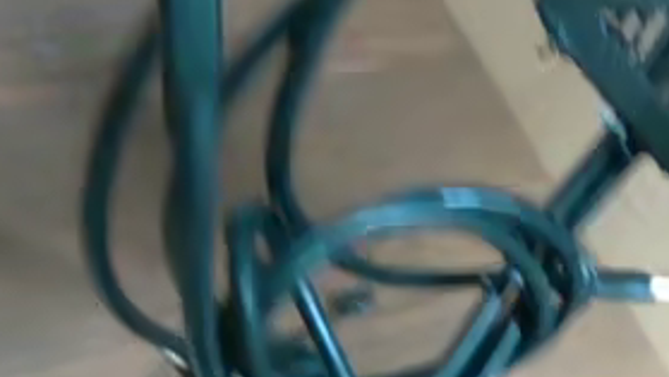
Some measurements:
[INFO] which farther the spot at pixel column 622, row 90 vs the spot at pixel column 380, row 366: The spot at pixel column 380, row 366
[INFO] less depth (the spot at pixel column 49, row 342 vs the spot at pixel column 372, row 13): The spot at pixel column 49, row 342
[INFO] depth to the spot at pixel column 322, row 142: 68 centimeters
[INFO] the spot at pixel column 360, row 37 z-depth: 79 centimeters
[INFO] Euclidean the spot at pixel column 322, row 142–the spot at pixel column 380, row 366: 20 centimeters
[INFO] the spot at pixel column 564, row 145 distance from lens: 89 centimeters
